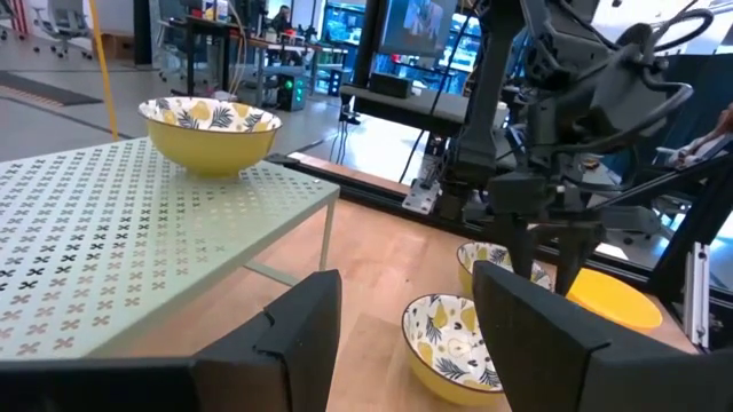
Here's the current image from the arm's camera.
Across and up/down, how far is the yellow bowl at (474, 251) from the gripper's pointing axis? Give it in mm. 132 to the right, then 170 down
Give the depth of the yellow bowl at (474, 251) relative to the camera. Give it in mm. 506
